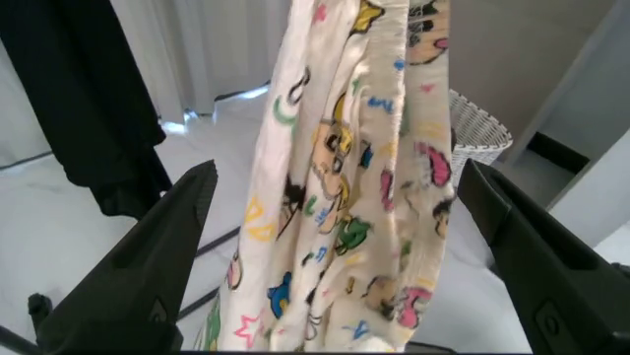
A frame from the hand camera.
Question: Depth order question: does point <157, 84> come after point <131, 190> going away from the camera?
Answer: Yes.

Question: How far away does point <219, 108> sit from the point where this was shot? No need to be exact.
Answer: 1.5 m.

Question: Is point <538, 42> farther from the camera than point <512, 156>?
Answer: No.

